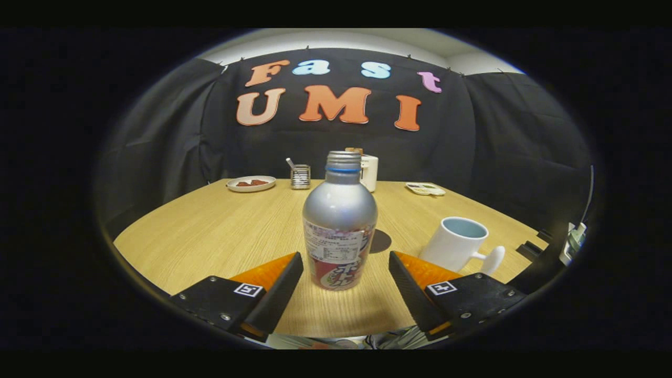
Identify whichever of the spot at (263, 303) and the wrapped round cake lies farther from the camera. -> Not in the image.
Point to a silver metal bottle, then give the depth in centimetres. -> (339, 223), 12.9 centimeters
